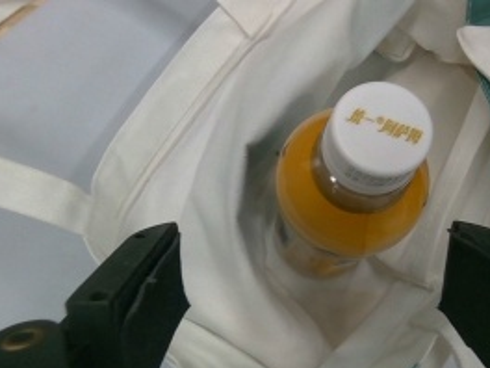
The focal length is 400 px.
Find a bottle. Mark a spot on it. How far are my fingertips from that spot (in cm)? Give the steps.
Where the fingertips would meet: pixel (309, 250), depth: about 11.4 cm
Bottle: pixel (351, 181), depth: about 12.1 cm
Ahead = object depth - fingertip depth = 12.1 - 11.4 = 0.7 cm
Right of the fingertips: about 1.3 cm
Down from the fingertips: about -2.0 cm
Straight-line distance = sqrt(ahead^2 + right^2 + down^2) = sqrt(0.7^2 + 1.3^2 + (-2.0)^2) = 2.5 cm
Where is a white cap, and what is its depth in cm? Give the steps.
Position in the image: (377, 136)
Edge pixels: (355, 191), (398, 86)
Size in the image = sqrt((398 - 355)^2 + (191 - 86)^2) = 113 px
Real size: about 3.2 cm
Depth = focal length * real size / size in the image = 400 * 3.2 / 113 = 11.3 cm
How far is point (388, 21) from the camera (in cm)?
23.8
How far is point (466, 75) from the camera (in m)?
0.312
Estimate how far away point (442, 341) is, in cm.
17.3
